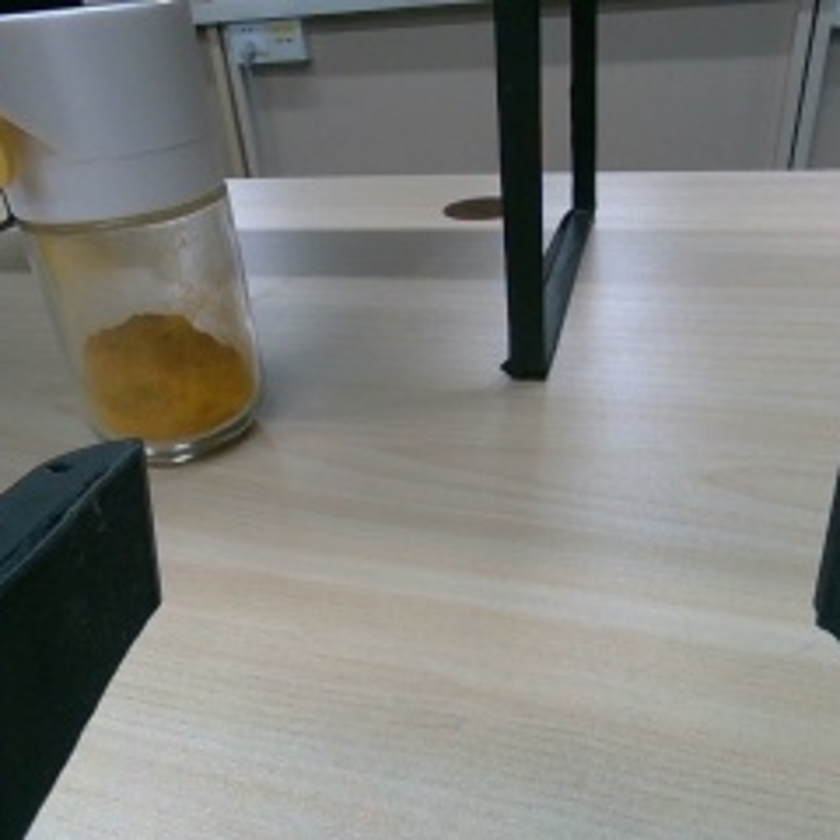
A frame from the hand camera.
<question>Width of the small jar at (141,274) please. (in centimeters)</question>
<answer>Approximately 6.9 cm.</answer>
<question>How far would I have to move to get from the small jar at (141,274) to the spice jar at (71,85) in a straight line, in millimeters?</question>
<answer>About 62 mm.</answer>
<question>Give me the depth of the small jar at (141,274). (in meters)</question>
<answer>0.264 m from the camera.</answer>
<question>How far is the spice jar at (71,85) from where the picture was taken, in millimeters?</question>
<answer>Looks like 231 mm.</answer>
